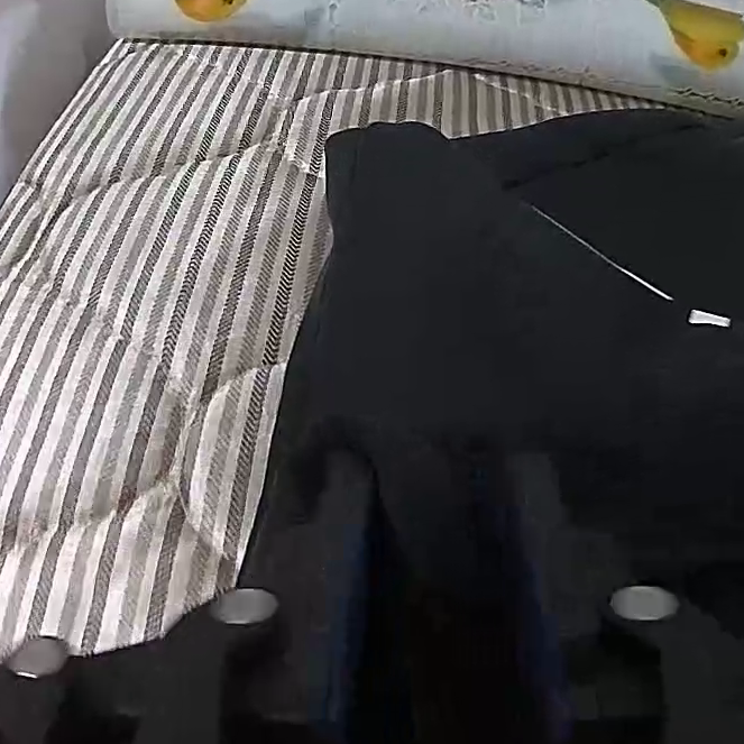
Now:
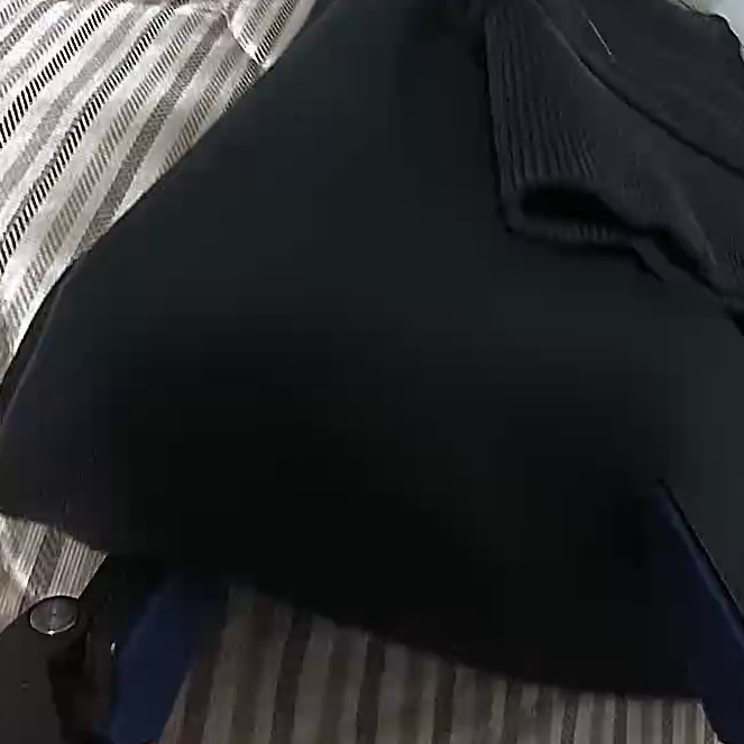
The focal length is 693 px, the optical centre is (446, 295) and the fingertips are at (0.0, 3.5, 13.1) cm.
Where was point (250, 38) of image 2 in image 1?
[215, 521]
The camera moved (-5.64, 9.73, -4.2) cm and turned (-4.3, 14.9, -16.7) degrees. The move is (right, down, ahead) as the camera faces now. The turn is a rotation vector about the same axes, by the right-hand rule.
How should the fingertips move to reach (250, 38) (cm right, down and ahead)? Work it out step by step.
Same point in image 1: (215, 521)
Lens distortion: too large to triangulate
Depth by eye ≈ 18.5 cm
Right of the camera ≈ -5.7 cm
Down from the camera ≈ -7.4 cm
From the fingertips = (right, down, depth) - fingertips = (-5.7, -7.4, 18.5) - (0.0, 3.5, 13.1) = (-5.7, -10.9, 5.4) cm
Between the fingers? no
